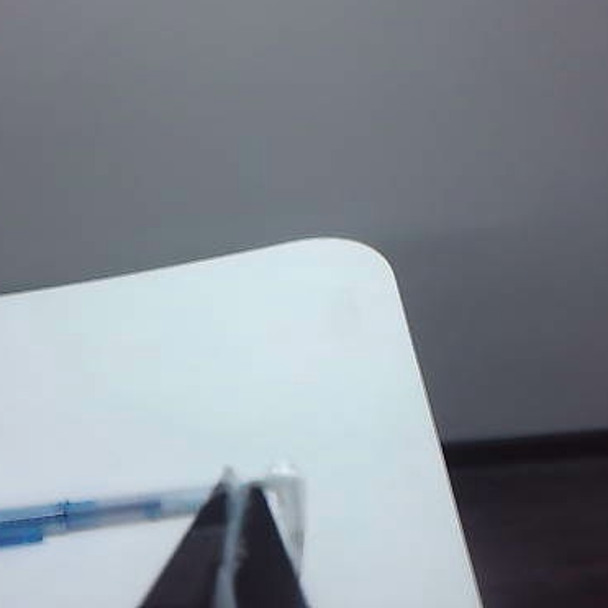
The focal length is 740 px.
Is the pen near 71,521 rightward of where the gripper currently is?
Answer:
No
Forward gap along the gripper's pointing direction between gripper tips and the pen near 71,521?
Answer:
That'd be 14.8 cm.
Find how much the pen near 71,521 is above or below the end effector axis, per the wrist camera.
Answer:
The pen near 71,521 is 21.0 cm down.
